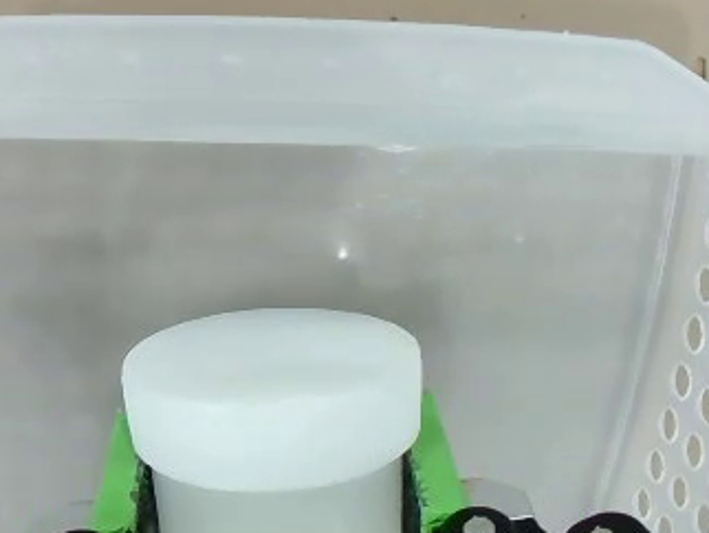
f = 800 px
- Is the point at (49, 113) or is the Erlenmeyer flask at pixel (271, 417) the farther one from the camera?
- The Erlenmeyer flask at pixel (271, 417) is more distant.
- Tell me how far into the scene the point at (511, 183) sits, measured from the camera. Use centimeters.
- Approximately 16.1 centimeters.
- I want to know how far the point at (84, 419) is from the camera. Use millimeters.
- Close to 167 millimeters.
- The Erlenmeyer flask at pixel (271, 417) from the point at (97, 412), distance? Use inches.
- My estimate is 2.6 inches.
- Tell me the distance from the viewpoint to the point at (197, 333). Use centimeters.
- 13.9 centimeters from the camera.
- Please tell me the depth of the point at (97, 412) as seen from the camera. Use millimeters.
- Depth: 166 millimeters.
